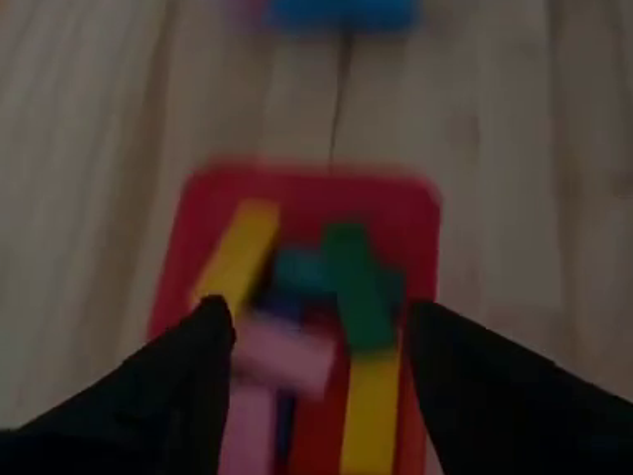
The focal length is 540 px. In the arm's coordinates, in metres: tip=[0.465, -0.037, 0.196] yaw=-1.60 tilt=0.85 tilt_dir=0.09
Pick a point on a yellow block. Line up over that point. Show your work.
Yellow block: pixel (367, 447)
Spot straight below the gripper: (347, 440)
Gap right in the picture ≈ 0.009 m
Gap up in the picture ≈ -0.003 m
Picture right, in the arm's axes = (cos(yaw), sin(yaw)) = (cos(-1.60), sin(-1.60)) = (-0.029, -1.000)
Picture up, in the arm's axes = (-sin(yaw), cos(yaw)) = (1.000, -0.029)
Move = gap right · picture right + gap up · picture up = 0.009 · (-0.029, -1.000) + (-0.003) · (1.000, -0.029) = (-0.003, -0.009) m
Target = tip + move = (0.465, -0.037) + (-0.003, -0.009) = (0.462, -0.046) m
Length of the move = √((-0.003)² + (-0.009)²) = 0.009 m
Lined up before the move (within 0.02 m)? 0.009 < 0.02, so yes
